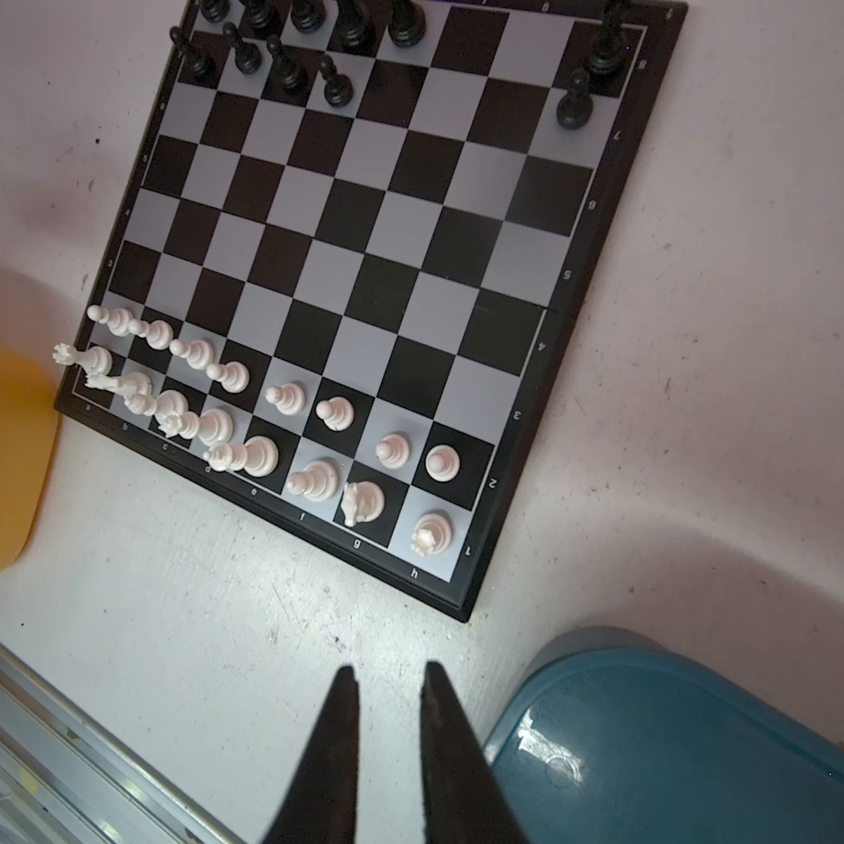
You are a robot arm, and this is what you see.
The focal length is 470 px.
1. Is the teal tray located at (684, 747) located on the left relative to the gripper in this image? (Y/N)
N
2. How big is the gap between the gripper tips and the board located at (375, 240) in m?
Approximately 0.207 metres
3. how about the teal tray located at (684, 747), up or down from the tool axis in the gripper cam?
Down
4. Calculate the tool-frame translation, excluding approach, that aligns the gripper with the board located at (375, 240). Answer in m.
0.001 metres left, then 0.055 metres up
